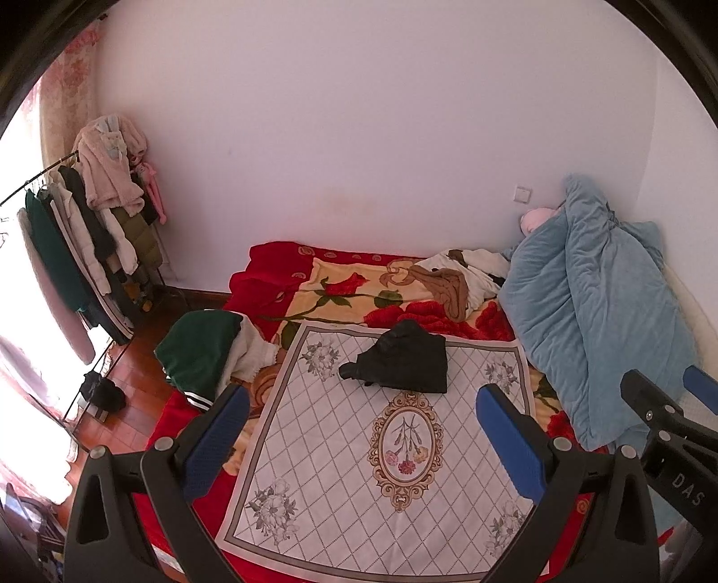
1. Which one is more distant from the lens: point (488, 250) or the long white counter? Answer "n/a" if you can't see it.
n/a
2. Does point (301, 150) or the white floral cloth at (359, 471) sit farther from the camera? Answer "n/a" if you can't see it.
point (301, 150)
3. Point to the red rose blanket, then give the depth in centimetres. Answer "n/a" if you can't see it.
(341, 292), 114.9 centimetres
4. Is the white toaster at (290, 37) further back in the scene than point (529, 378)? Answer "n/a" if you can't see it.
n/a
